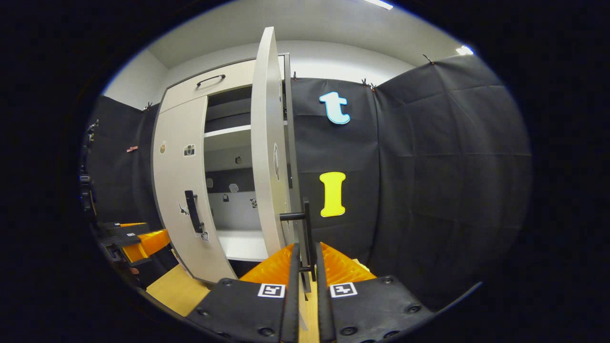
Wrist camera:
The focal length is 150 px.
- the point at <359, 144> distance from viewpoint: 29 in
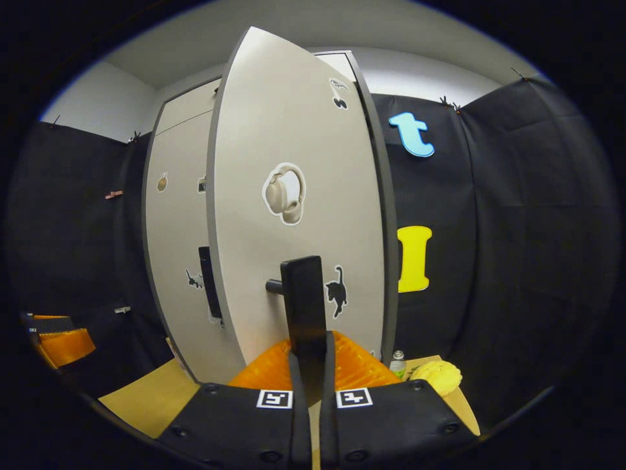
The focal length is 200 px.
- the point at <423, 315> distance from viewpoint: 26 in
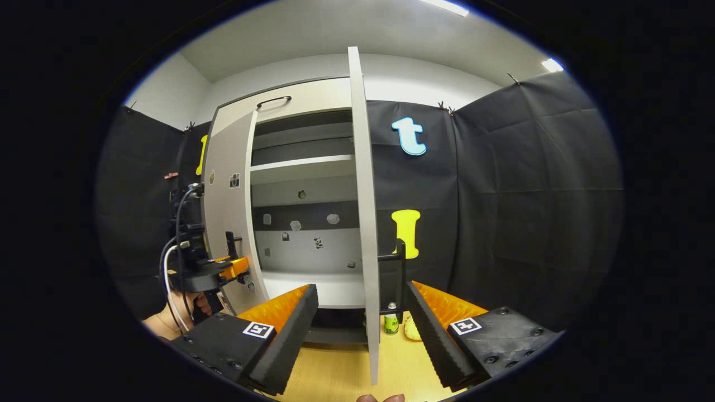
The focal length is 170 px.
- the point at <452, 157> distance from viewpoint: 29 in
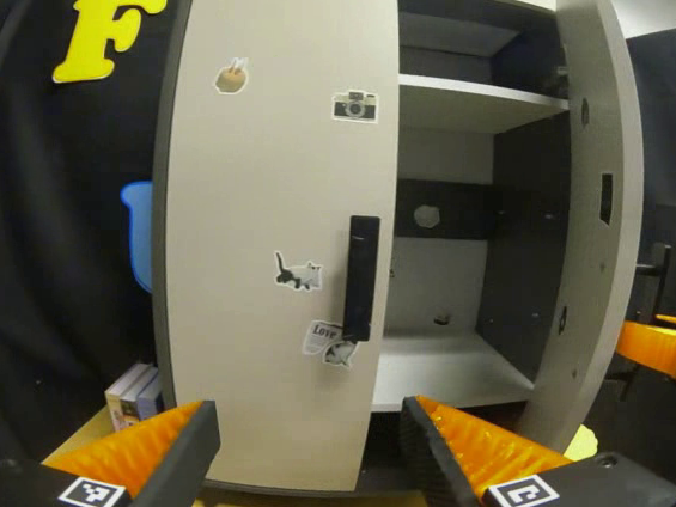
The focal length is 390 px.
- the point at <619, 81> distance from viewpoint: 11 in
